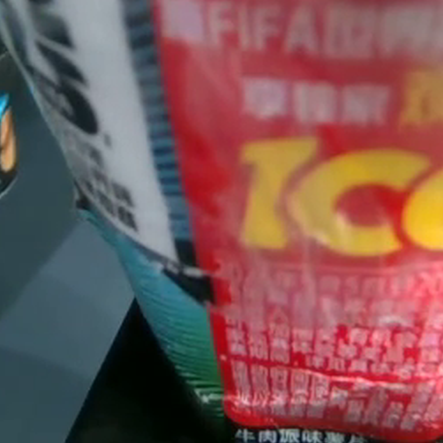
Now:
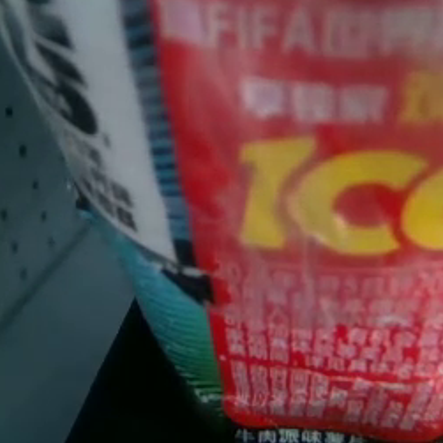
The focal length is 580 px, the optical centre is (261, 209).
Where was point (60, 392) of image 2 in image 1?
out of view
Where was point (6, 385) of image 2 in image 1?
out of view
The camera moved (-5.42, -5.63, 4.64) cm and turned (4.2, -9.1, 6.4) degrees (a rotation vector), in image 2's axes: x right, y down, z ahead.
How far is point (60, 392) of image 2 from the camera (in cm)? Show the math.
Same point in image 1: out of view, so can't triangulate
Estimated depth ≈ 30.5 cm
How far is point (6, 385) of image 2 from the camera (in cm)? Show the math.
Same point in image 1: out of view, so can't triangulate
Estimated depth ≈ 30.4 cm
